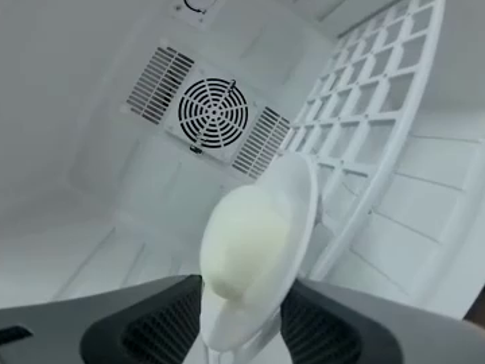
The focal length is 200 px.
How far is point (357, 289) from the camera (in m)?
0.228
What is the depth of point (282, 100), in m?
0.247
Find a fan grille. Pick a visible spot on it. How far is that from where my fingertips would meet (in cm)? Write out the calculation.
Where the fingertips would meet: at (229, 275), depth: about 10.7 cm
Fan grille: at (212, 108), depth: about 22.9 cm
Ahead = object depth - fingertip depth = 22.9 - 10.7 = 12.2 cm
Right of the fingertips: about -2.7 cm
Down from the fingertips: about -13.6 cm
Total distance = sqrt(ahead^2 + right^2 + down^2) = sqrt(12.2^2 + (-2.7)^2 + (-13.6)^2) = 18.5 cm
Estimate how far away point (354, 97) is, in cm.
14.4
